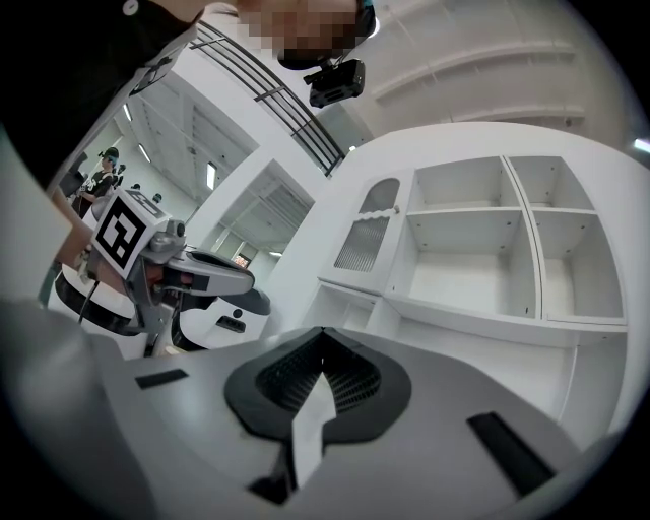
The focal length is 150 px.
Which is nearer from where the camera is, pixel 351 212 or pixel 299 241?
pixel 351 212

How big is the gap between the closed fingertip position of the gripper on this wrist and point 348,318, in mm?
670

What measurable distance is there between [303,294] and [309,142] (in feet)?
8.022

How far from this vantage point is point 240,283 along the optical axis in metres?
0.172

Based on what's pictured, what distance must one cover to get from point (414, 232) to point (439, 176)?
32.8 cm

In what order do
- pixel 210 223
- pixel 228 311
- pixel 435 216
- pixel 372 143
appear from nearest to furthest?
pixel 435 216 → pixel 228 311 → pixel 210 223 → pixel 372 143

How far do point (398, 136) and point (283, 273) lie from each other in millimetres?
2099

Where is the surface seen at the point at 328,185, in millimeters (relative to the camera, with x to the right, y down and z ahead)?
(22, -949, 2022)

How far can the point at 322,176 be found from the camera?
80.66 inches

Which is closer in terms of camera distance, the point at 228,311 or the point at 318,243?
the point at 228,311

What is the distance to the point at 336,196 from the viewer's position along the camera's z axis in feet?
5.298

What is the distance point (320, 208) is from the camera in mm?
1720

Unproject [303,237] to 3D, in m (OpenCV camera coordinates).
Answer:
(-0.250, -0.175, 1.590)

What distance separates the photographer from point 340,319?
0.706 m

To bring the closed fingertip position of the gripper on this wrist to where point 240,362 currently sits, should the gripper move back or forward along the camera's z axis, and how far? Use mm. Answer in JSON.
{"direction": "back", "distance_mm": 56}

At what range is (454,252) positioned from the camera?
542 millimetres

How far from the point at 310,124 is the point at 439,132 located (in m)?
1.994

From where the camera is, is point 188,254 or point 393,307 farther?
point 393,307

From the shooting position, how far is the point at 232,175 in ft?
4.281

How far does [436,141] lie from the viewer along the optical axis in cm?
99.7

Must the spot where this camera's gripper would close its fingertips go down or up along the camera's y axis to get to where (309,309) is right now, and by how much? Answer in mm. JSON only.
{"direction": "down", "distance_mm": 167}

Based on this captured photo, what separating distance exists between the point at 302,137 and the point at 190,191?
4.657m

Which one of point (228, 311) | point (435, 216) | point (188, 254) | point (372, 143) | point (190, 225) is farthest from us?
point (372, 143)

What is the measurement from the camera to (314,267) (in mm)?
1138

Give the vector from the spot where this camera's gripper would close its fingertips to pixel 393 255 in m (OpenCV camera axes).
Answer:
(0.218, -0.048, 0.357)

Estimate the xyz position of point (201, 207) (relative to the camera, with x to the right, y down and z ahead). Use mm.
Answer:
(-1160, -427, 1157)

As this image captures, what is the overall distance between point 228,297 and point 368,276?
0.722 metres
